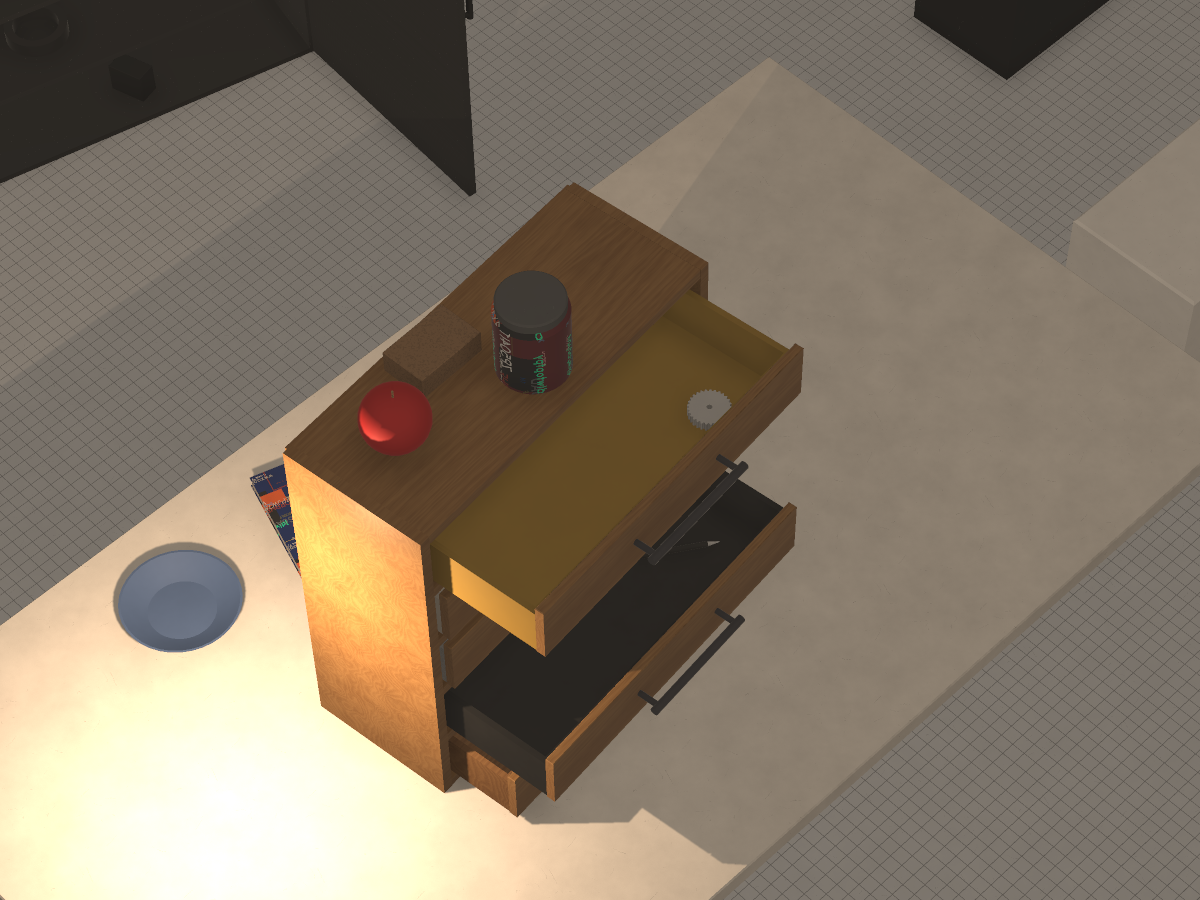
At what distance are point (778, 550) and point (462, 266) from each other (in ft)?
4.69

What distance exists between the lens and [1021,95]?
5360 millimetres

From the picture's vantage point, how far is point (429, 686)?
3638mm

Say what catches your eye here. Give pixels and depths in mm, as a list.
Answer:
- plate (180, 601): 3988 mm

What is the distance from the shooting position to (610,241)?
3662 mm

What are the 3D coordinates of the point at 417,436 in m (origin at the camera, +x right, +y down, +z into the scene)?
(-0.198, -0.015, 3.437)

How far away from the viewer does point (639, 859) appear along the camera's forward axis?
3.76 m

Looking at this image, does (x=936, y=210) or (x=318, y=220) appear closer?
(x=936, y=210)

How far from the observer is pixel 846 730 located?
12.689 feet

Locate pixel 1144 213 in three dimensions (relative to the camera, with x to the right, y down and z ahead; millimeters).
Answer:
(835, -363, 4847)

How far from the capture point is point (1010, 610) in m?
3.97

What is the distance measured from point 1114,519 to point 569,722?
798 millimetres

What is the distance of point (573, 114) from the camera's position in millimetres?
5345

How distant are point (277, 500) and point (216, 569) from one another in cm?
12.9

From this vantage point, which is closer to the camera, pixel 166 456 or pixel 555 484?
pixel 555 484

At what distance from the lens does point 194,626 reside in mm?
3965

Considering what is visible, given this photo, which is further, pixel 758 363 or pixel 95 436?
pixel 95 436

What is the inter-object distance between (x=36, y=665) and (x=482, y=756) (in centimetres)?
59.9
